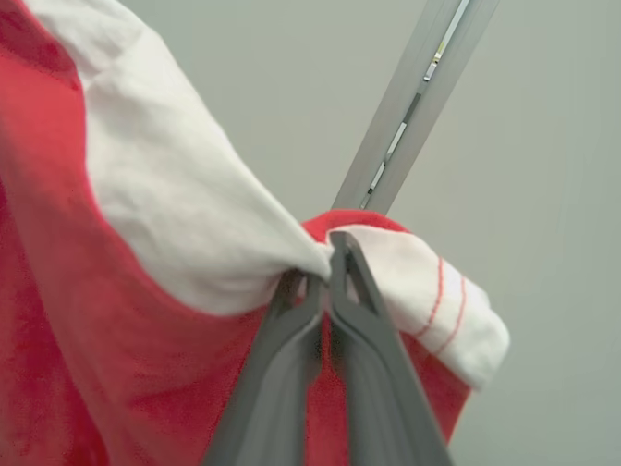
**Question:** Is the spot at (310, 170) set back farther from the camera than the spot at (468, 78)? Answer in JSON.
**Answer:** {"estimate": true}

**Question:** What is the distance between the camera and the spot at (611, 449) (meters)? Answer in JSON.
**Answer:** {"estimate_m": 0.572}

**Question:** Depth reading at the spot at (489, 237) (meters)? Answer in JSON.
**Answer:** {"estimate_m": 0.565}

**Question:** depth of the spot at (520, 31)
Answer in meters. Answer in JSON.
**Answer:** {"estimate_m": 0.495}

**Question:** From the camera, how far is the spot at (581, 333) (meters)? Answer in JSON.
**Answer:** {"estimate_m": 0.552}

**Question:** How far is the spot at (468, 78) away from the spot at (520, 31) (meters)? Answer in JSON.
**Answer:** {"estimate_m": 0.072}

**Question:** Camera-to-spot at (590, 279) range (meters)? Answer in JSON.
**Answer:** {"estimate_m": 0.534}

